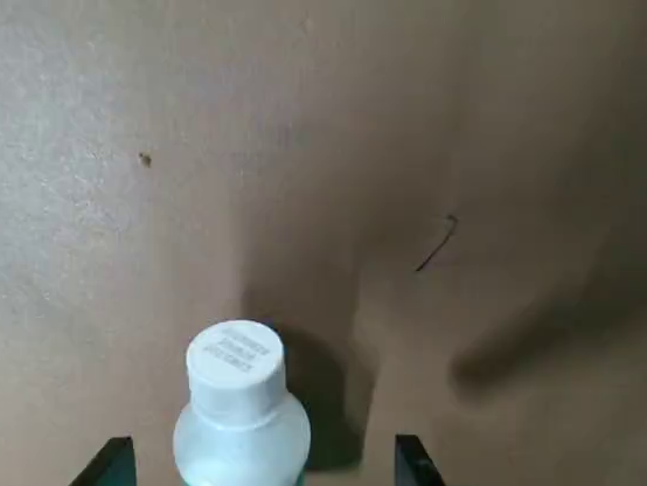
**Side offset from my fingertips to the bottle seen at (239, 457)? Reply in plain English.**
I'd say 0.3 inches left.

